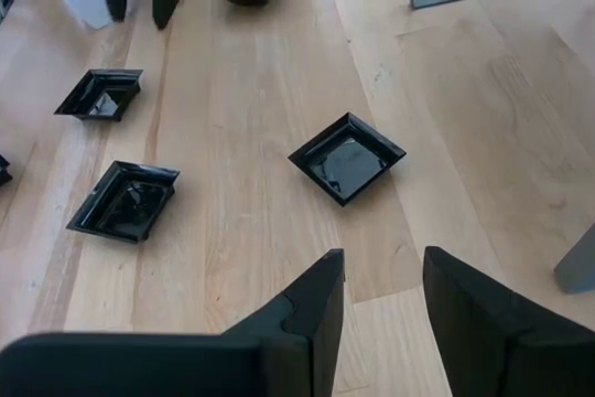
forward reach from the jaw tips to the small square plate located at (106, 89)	26.7 centimetres.
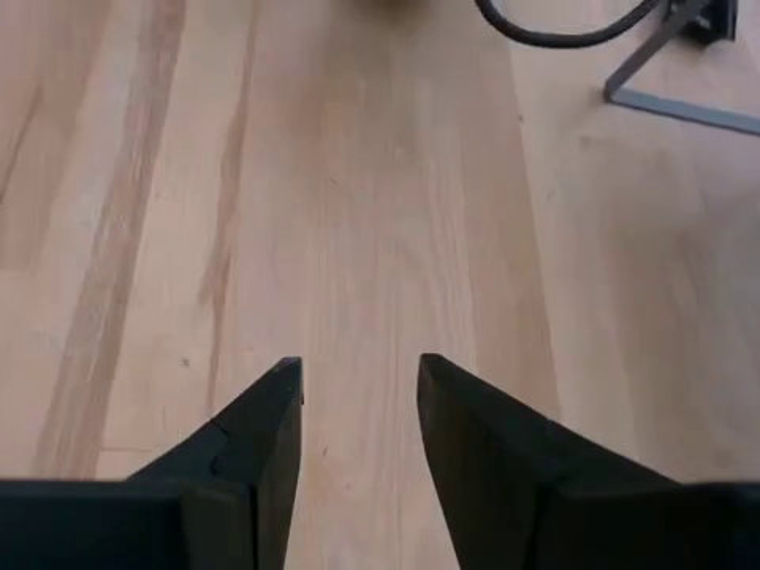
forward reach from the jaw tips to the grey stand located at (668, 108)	32.3 centimetres.
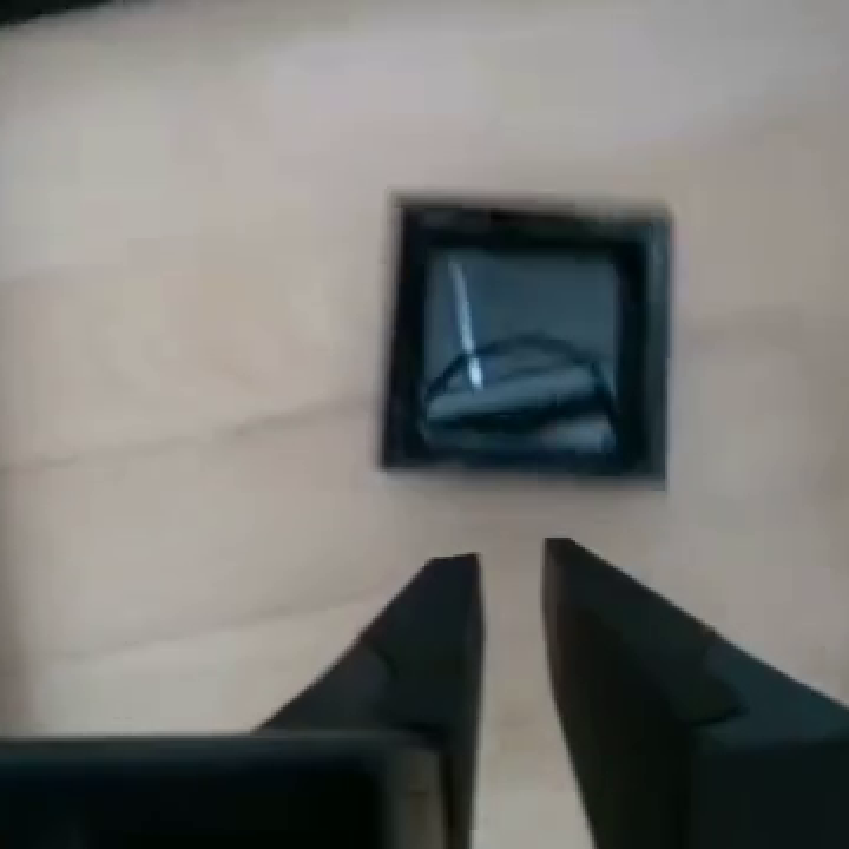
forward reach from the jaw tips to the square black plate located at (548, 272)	8.6 centimetres.
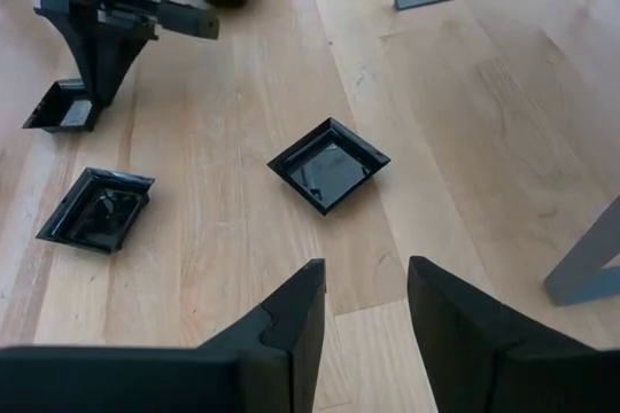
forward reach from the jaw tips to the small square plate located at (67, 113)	25.0 centimetres.
